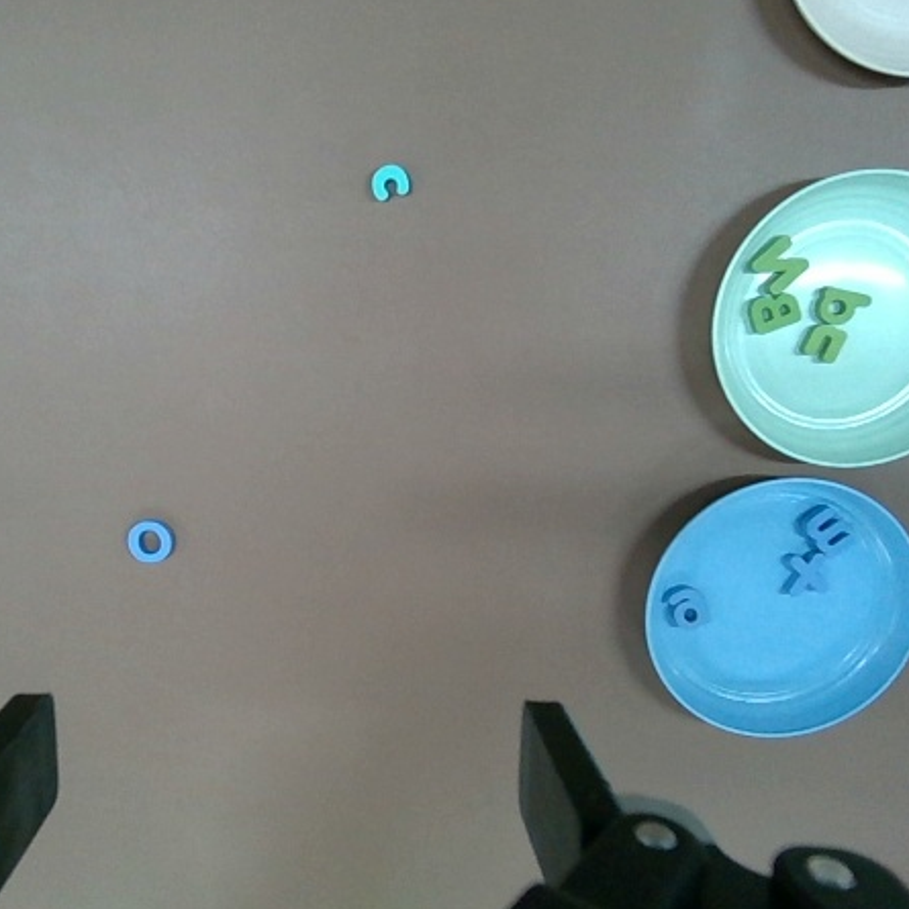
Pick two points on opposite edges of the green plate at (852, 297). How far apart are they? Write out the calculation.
True size ≈ 19.4 cm
Edges: (849, 174), (849, 464)
Size in the image = 464 − 174 = 290 px
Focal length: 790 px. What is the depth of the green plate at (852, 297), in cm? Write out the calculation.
Distance from the camera = focal length × true size ÷ size in the image = 790 × 19.4 ÷ 290 = 52.8 cm
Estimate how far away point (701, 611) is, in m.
0.579
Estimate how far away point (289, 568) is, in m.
0.594
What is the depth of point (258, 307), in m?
0.560
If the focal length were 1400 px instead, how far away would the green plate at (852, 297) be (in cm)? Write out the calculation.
Distance from the camera = focal length × true size ÷ size in the image = 1400 × 19.4 ÷ 290 = 93.7 cm
